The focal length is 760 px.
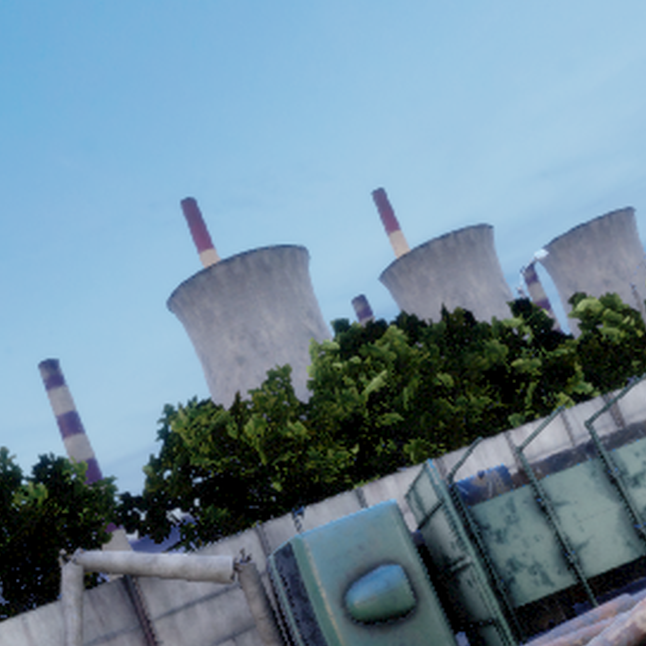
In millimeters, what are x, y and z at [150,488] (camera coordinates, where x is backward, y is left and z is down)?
(-18406, 4309, 4220)

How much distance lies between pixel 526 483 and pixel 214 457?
7.51m

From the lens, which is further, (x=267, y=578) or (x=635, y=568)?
(x=267, y=578)

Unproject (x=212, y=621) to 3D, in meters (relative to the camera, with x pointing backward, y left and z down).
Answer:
(-13.85, 2.14, 5.82)

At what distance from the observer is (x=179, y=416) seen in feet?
59.9

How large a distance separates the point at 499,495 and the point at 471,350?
555 inches

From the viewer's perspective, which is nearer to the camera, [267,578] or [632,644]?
[632,644]

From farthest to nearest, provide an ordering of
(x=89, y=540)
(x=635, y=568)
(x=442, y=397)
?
1. (x=442, y=397)
2. (x=89, y=540)
3. (x=635, y=568)

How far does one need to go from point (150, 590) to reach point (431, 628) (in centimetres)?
541

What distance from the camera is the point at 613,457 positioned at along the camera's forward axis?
1446cm

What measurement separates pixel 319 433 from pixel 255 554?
493cm

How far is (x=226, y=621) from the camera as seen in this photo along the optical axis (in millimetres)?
14014

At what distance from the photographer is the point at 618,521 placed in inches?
548

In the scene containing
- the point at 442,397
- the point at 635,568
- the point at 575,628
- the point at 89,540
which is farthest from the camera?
the point at 442,397

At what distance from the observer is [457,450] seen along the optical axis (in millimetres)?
20085

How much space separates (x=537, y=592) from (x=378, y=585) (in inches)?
153

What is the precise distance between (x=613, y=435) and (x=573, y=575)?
118 inches

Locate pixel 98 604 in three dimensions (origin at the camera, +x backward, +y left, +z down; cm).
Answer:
(-1298, 408, 515)

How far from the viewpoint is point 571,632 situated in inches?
358

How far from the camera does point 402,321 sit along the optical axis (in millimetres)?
29737

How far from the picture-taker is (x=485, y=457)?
1998cm

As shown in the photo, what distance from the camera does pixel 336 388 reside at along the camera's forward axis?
2158cm

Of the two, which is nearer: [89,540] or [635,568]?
[635,568]
